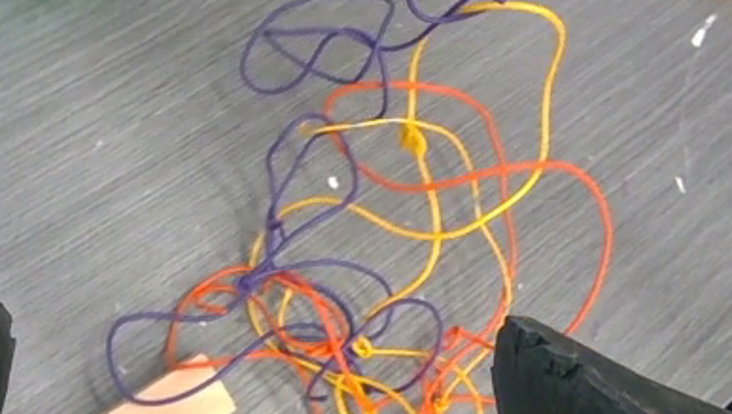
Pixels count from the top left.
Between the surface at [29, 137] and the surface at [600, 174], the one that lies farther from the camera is the surface at [600, 174].
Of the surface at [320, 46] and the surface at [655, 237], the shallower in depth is the surface at [320, 46].
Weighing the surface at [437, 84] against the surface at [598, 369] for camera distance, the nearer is the surface at [598, 369].
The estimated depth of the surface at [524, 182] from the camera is 38.3 centimeters.
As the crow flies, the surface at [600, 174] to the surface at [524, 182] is 4.4 centimeters.
